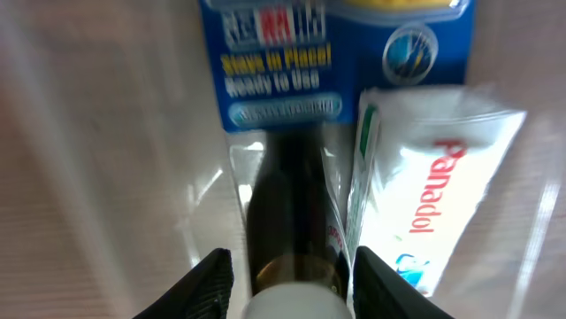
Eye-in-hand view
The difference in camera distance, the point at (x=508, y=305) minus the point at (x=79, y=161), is 2 inches.
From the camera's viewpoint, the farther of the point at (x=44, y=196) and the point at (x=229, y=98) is the point at (x=44, y=196).
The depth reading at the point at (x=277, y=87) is 4 inches.
